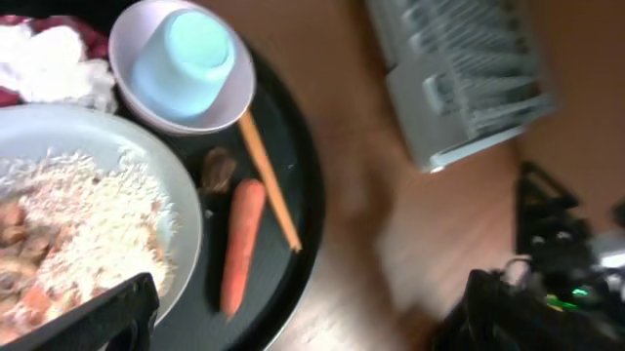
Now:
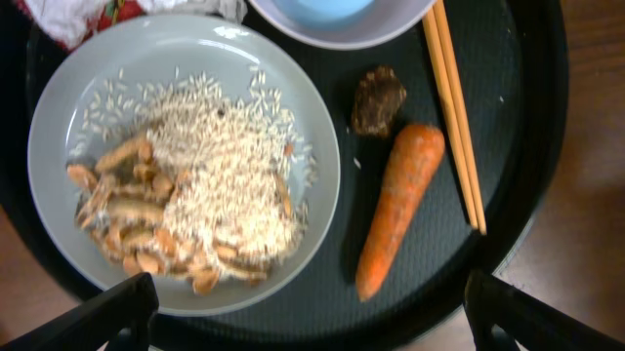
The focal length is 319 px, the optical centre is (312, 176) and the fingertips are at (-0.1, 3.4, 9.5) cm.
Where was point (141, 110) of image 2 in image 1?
[6, 181]
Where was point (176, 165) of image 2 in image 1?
[53, 224]
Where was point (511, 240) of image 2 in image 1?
[315, 250]
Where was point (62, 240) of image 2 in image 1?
out of view
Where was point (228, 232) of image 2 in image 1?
[109, 277]
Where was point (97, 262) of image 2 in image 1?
out of view
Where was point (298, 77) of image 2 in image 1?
[162, 152]
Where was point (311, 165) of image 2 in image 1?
[175, 217]
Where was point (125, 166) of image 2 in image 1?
out of view
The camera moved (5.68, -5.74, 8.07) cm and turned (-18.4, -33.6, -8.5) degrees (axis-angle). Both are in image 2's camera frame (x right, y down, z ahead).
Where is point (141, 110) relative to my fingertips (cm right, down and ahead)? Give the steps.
Same point in image 1: (6, 181)
Lens distortion: small
Without the rotation = (6, 181) rotated by (18.4, 33.6, 8.5) degrees = (256, 62)
Shift in x = 256 - 141 = 115 px
Pixels from centre = 256 - 312 = -56 px
Depth = (focal length × move right - pixels from centre × move ahead) / shift = (319 × 5.68 - (-56) × 8.07) / 115 = (1811.92 - (-451.92)) / 115 = 2263.84 / 115 = 19.7 cm
Right of the camera = (x - centre x) × depth / focal length = (141 - 312) × 19.7 / 319 = -10.6 cm
Down from the camera = (y - centre y) × depth / focal length = (110 - 176) × 19.7 / 319 = -4.1 cm
Offset = (right, down, depth) - fingertips = (-10.6, -4.1, 19.7) - (-0.1, 3.4, 9.5) = (-10.5, -7.5, 10.2) cm
Between the fingers? no
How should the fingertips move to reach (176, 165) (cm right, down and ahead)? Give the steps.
Same point in image 1: (53, 224)
Lens distortion: small
Without the rotation = (53, 224) rotated by (18.4, 33.6, 8.5) degrees = (284, 100)
Shift in x = 284 - 176 = 108 px
Pixels from centre = 284 - 312 = -28 px
Depth = (focal length × move right - pixels from centre × move ahead) / shift = (319 × 5.68 - (-28) × 8.07) / 108 = (1811.92 - (-225.96)) / 108 = 2037.88 / 108 = 18.9 cm
Right of the camera ≈ -8.2 cm
Down from the camera ≈ -0.7 cm
Offset = (right, down, depth) - fingertips = (-8.2, -0.7, 18.9) - (-0.1, 3.4, 9.5) = (-8.1, -4.1, 9.4) cm
Between the fingers? no
